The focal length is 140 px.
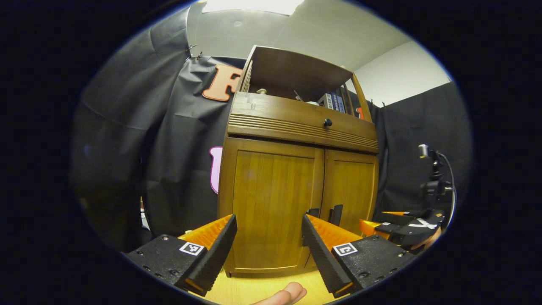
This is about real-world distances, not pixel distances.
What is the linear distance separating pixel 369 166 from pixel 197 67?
42.20 inches

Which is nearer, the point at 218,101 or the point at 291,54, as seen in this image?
the point at 291,54

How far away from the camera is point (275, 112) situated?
340 millimetres

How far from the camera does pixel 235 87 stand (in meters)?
0.709

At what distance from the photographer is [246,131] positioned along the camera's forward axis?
1.015 ft

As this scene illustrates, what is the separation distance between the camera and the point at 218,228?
10.6cm

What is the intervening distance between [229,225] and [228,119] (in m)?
0.279

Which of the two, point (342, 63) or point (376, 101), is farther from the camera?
point (342, 63)

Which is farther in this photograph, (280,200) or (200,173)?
(200,173)

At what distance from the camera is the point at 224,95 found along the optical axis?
0.684 metres

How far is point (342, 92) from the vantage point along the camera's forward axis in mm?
636

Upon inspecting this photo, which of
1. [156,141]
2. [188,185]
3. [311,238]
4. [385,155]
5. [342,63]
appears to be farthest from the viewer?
[342,63]

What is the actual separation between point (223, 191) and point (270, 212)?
0.125 meters

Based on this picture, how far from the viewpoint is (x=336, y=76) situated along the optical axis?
1.880 ft

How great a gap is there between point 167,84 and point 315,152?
0.719 metres

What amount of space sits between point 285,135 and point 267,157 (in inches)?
2.96

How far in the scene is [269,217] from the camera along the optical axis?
29.5 centimetres

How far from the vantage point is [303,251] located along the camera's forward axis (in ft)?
0.958

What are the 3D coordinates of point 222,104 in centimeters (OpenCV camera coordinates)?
(-27.4, -31.7, 68.2)

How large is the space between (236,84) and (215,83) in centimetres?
13.0

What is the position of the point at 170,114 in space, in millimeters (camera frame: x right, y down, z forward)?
(-469, -213, 483)

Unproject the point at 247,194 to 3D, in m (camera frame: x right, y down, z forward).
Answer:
(-0.053, 0.104, 0.293)

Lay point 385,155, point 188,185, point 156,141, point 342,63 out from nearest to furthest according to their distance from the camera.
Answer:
point 156,141, point 188,185, point 385,155, point 342,63
